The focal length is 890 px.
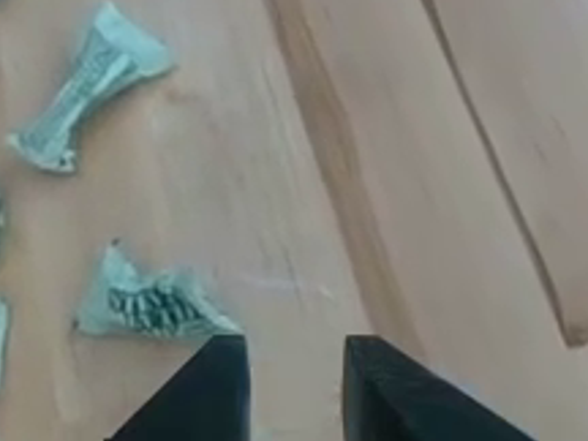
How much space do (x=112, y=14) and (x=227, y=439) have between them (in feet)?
0.702

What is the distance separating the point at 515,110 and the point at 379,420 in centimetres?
17.0

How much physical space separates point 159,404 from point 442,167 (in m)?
0.170

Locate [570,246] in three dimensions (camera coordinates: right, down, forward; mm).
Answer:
(69, 7, 228)

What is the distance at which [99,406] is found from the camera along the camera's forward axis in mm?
234

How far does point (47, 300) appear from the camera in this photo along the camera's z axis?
0.248 meters

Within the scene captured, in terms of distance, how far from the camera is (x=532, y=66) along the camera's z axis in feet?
0.815

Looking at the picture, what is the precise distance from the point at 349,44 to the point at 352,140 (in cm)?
3.1

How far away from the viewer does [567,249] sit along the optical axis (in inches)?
8.96

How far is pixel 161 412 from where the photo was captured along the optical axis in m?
0.081

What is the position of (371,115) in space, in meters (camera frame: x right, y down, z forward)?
(0.021, -0.029, 0.252)

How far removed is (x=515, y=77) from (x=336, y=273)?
0.241 feet

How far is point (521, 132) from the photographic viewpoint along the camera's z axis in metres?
0.242

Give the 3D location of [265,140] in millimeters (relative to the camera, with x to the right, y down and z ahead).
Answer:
(-9, -23, 255)

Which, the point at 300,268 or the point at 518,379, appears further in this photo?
the point at 300,268

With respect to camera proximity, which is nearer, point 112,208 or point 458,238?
point 458,238

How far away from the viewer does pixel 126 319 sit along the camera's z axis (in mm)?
234

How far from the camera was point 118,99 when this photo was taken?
26.9 centimetres

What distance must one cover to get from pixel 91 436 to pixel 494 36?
156 millimetres

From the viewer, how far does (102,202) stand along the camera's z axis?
0.257 m
